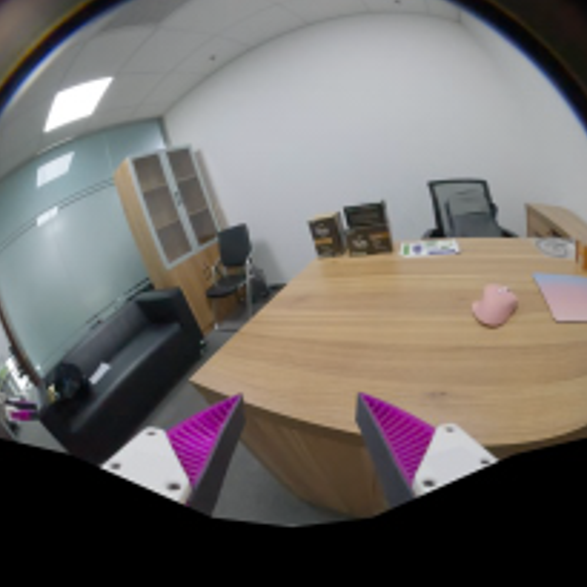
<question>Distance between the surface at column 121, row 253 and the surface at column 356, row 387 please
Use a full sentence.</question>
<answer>The distance from the surface at column 121, row 253 to the surface at column 356, row 387 is 2.51 m.</answer>
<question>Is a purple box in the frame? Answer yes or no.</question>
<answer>no</answer>
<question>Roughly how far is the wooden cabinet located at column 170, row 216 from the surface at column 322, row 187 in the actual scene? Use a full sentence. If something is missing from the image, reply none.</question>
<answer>From the wooden cabinet located at column 170, row 216 to the surface at column 322, row 187 it is 1.40 m.</answer>
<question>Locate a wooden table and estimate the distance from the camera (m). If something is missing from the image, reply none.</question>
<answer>column 373, row 339, 0.43 m</answer>
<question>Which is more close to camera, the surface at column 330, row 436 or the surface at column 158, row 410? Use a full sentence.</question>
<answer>For the surface at column 330, row 436 versus the surface at column 158, row 410, closer to the camera is the surface at column 330, row 436.</answer>
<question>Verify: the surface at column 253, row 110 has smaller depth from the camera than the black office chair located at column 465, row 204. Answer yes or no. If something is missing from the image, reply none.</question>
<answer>no</answer>
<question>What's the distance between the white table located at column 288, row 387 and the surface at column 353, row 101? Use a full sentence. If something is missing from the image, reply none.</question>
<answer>none</answer>
